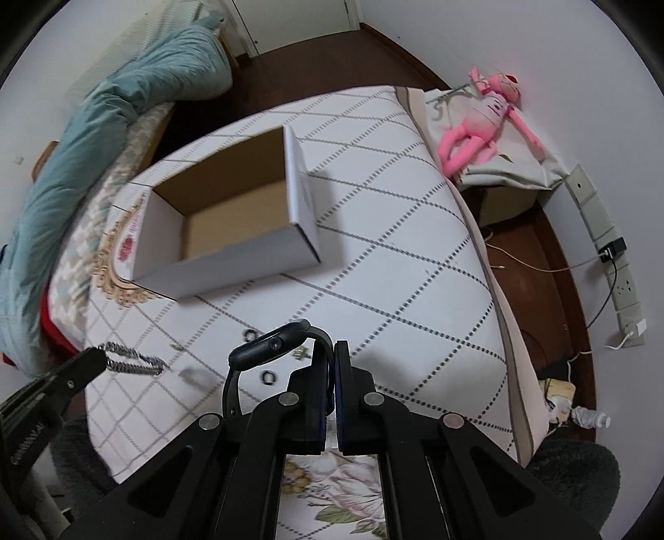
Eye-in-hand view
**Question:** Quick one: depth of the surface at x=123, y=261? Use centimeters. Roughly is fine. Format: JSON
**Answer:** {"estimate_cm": 30}

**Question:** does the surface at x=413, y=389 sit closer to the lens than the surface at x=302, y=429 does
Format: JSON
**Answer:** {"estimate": false}

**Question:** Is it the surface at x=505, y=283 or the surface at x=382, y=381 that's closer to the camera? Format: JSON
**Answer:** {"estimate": "surface at x=382, y=381"}

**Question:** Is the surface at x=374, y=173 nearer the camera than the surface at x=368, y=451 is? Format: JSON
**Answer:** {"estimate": false}

